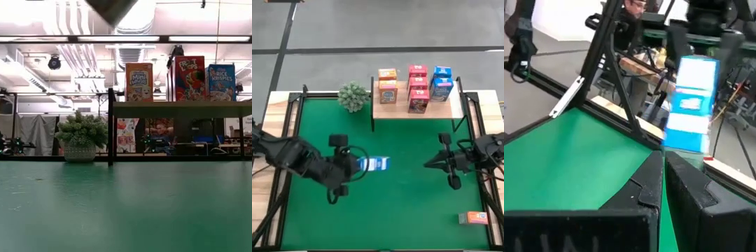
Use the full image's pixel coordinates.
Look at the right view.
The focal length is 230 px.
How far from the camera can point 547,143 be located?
556 mm

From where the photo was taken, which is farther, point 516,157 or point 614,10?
point 614,10

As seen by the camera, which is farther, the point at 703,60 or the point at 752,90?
the point at 752,90

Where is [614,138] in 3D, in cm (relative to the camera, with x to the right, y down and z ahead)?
(-4.7, 4.0, 70.6)

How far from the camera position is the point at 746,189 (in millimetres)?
751

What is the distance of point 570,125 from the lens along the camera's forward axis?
2.190 feet

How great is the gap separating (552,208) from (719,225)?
41.4 centimetres

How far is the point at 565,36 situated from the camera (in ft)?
14.288

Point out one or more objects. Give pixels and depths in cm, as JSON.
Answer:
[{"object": "held box", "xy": [690, 105], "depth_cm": 24.0}]

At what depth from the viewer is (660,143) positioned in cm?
77.2

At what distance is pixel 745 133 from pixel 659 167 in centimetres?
512.0

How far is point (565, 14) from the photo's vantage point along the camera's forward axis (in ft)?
13.719

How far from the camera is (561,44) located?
437.7cm

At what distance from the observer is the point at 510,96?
2253 mm

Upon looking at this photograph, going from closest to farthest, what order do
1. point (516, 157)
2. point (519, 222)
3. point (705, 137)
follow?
point (519, 222)
point (705, 137)
point (516, 157)

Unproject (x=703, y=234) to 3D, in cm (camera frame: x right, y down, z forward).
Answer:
(1.9, 2.8, 5.7)

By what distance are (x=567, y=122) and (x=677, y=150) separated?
506 mm

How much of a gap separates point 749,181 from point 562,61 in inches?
137.39
